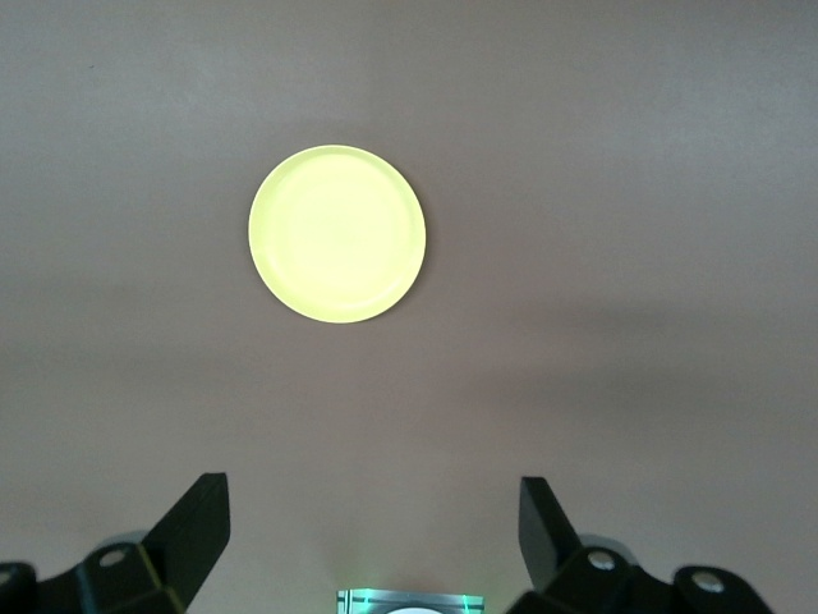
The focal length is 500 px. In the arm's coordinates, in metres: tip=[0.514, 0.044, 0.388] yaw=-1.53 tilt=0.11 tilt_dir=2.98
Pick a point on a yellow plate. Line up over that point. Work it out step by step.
Yellow plate: at (336, 216)
Where the gripper would land: (406, 285)
Error right in the picture: about -0.073 m
Error up in the picture: about 0.072 m
Picture right, in the arm's axes = (cos(yaw), sin(yaw)) = (cos(-1.53), sin(-1.53)) = (0.041, -0.999)
Picture up, in the arm's axes = (-sin(yaw), cos(yaw)) = (0.999, 0.041)
Move = error right * picture right + error up * picture up = -0.073 * (0.041, -0.999) + 0.072 * (0.999, 0.041) = (0.069, 0.076) m
Target = tip + move = (0.514, 0.044) + (0.069, 0.076) = (0.583, 0.120) m
Length of the move = sqrt(0.069^2 + 0.076^2) = 0.103 m
Lined up to begin with (within 0.02 m)? 0.103 >= 0.02, so no
